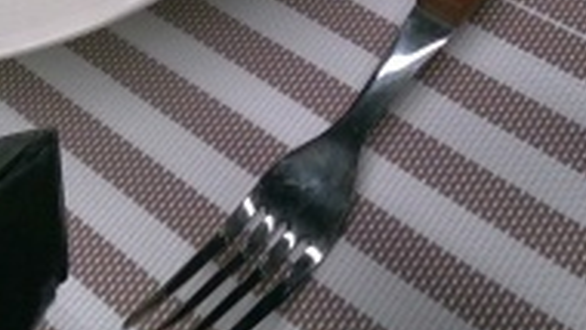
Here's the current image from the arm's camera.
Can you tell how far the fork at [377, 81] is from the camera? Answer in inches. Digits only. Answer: 6.7
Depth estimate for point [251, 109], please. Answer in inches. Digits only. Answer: 7.0
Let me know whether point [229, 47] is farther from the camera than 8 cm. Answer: Yes
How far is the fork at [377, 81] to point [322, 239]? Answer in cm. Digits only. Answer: 4.3
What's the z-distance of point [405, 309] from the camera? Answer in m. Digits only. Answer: 0.154
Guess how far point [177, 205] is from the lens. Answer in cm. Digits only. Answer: 17.0
